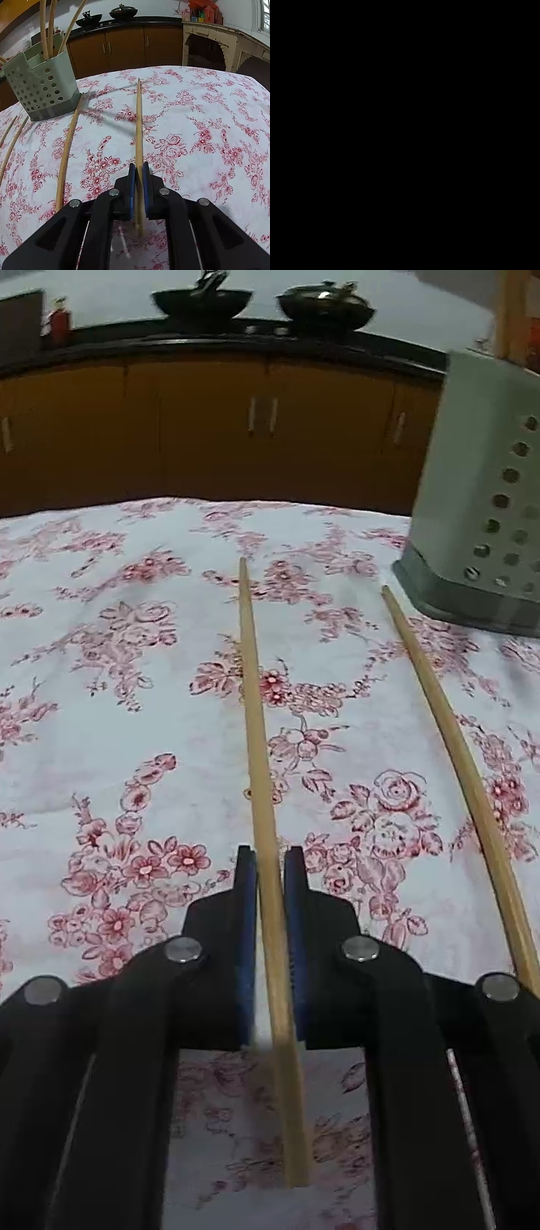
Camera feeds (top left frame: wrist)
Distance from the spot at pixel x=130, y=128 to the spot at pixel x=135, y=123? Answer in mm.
They're about 10 millimeters apart.
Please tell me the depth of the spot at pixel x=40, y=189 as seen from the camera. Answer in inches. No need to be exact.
5 inches.
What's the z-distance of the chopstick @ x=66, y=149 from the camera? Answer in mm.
Looks like 153 millimeters.
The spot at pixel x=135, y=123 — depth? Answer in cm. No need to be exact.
I'd say 18 centimeters.
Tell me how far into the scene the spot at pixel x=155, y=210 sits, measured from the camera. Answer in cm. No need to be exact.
Roughly 7 centimeters from the viewpoint.
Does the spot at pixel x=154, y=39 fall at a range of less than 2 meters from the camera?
yep
